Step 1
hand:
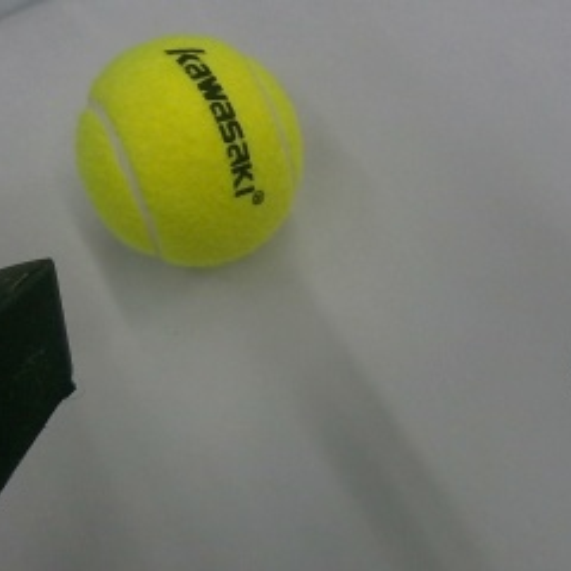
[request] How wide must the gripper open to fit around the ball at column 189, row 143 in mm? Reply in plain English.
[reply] Around 59 millimeters across.
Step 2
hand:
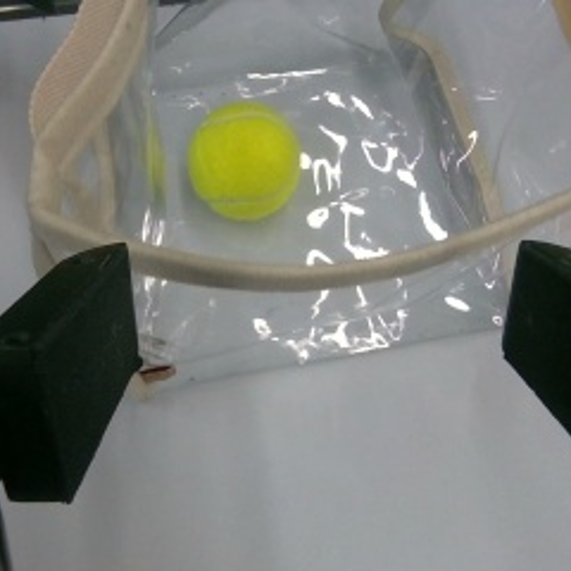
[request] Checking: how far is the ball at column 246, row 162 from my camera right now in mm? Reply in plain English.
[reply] The camera is 287 millimeters from the ball at column 246, row 162.
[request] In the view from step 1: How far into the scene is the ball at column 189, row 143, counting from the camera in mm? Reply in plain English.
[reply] About 127 millimeters.
